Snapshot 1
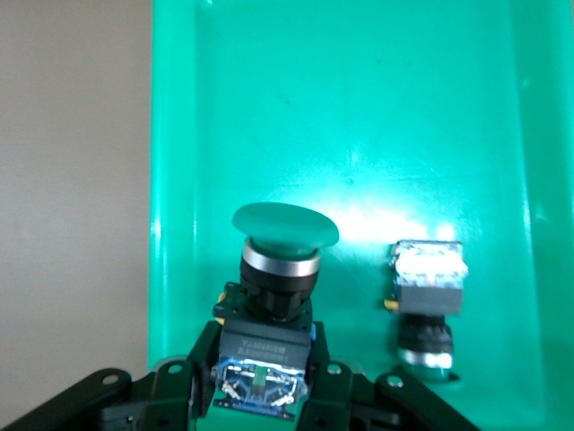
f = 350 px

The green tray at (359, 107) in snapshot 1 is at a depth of 0.229m.
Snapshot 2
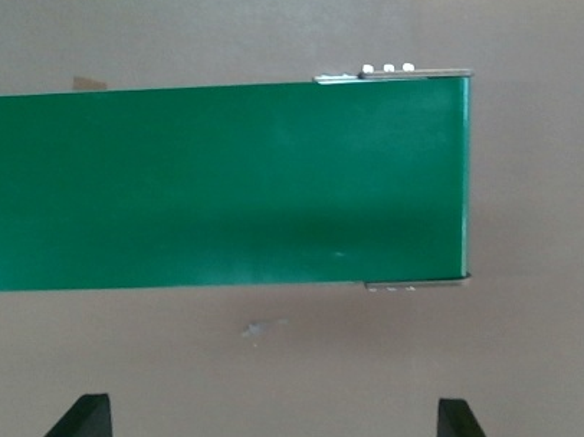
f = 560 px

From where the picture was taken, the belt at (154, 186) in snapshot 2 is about 0.411m away.
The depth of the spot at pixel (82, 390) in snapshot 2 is 0.533m.
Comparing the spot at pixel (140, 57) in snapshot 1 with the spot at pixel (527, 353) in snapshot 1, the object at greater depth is the spot at pixel (140, 57) in snapshot 1.
